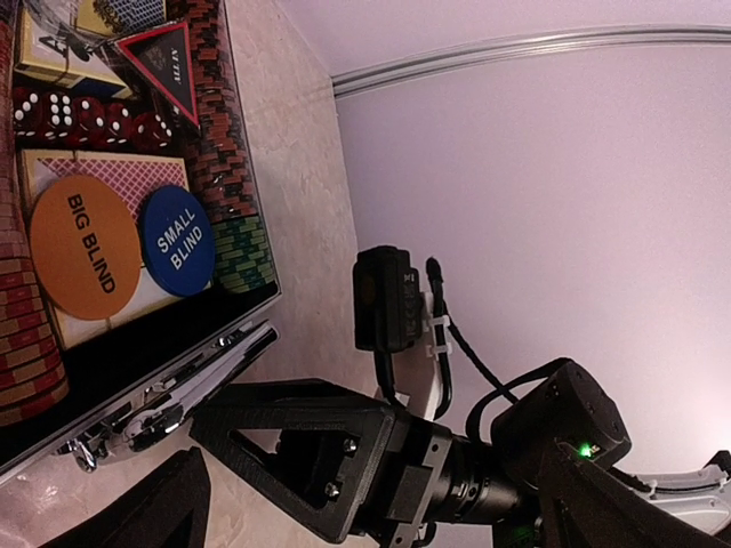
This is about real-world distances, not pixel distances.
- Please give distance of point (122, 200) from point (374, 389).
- roughly 43.4 cm
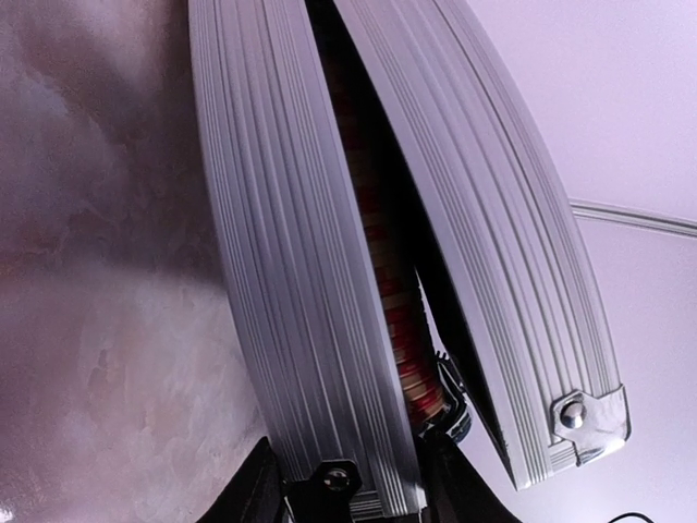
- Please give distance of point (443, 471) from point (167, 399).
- roughly 11.3 cm
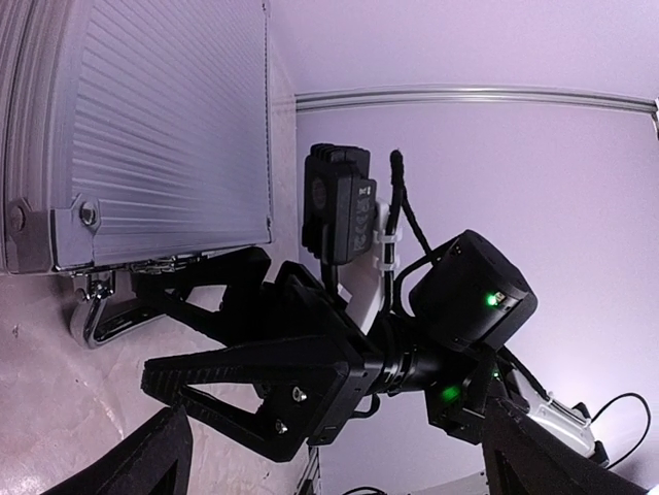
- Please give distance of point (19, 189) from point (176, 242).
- roughly 6.7 cm
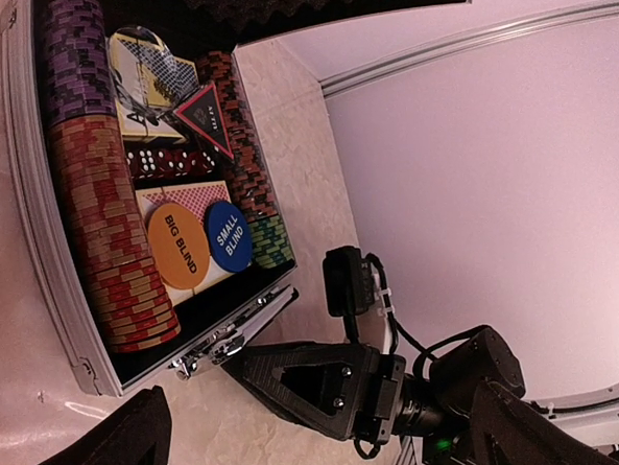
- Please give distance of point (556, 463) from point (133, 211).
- roughly 17.0 cm
